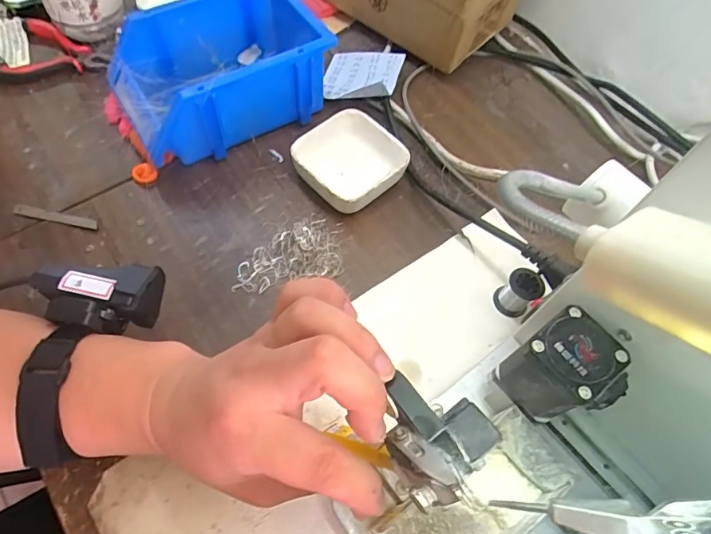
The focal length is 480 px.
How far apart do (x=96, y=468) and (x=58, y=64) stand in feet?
1.309

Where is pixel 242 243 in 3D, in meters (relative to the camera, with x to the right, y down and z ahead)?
(-0.096, -0.020, 0.404)

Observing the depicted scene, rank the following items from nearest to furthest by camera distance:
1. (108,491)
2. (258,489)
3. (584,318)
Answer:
(258,489)
(584,318)
(108,491)

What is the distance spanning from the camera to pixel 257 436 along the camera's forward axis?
0.199m

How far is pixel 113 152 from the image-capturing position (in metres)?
0.444

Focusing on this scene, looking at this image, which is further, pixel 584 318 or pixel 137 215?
pixel 137 215

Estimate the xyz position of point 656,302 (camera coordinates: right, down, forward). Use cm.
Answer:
(5.9, 0.7, 9.7)

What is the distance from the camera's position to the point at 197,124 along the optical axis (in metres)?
0.392

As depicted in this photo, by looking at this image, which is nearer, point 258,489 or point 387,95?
point 258,489

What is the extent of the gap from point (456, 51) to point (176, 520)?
464 millimetres

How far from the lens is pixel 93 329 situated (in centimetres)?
29.2

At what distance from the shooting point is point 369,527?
0.939 feet

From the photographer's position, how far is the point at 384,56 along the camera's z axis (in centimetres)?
51.0

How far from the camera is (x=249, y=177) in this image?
43.6cm

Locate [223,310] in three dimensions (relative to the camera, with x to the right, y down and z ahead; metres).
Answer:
(-0.104, 0.035, 0.373)

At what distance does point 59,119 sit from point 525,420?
1.600ft

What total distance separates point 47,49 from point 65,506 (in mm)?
463

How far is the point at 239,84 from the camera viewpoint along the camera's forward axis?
39.4 cm

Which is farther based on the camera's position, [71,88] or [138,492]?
[71,88]

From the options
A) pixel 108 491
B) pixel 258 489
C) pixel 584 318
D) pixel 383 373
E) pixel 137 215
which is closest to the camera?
pixel 383 373

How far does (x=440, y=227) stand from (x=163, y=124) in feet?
0.813

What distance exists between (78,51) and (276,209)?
283 mm

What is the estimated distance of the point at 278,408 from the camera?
0.683ft
